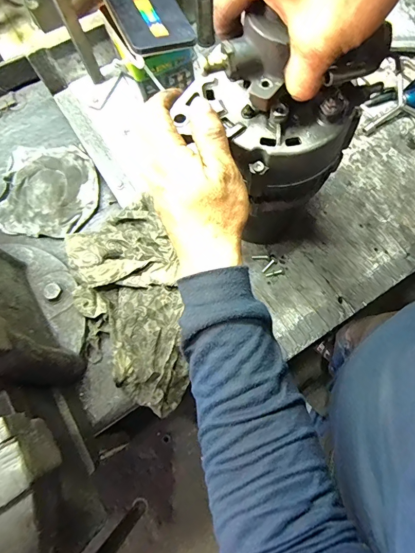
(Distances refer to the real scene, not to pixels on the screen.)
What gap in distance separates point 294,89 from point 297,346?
1.134ft

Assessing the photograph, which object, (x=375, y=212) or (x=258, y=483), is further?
(x=375, y=212)

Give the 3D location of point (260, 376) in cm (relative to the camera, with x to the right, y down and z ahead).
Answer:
(4.1, 7.5, 28.2)

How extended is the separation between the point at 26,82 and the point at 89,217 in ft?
0.974

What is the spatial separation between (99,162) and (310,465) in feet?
1.715

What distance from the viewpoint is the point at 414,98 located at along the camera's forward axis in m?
0.565

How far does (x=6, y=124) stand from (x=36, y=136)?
6.0 centimetres

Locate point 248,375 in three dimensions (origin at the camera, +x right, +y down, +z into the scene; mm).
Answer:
(32, 74, 279)

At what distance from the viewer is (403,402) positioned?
0.276 meters

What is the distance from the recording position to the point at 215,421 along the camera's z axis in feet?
0.927

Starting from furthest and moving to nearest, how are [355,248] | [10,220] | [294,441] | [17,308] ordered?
[10,220] → [355,248] → [17,308] → [294,441]

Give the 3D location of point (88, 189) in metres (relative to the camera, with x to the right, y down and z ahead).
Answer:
(-0.191, -0.142, 0.604)

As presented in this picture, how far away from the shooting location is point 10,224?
1.954ft

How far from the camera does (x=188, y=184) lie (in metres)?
0.279

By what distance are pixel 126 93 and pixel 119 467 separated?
109.0 cm

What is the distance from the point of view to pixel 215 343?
28.4 cm

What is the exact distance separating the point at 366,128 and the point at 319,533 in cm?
54.6

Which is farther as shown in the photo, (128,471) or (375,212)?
(128,471)

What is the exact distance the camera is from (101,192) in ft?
1.991

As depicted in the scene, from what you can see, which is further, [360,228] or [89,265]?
[360,228]

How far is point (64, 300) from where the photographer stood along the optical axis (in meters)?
0.522

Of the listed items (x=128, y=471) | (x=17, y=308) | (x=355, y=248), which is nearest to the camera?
(x=17, y=308)

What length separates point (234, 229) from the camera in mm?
292
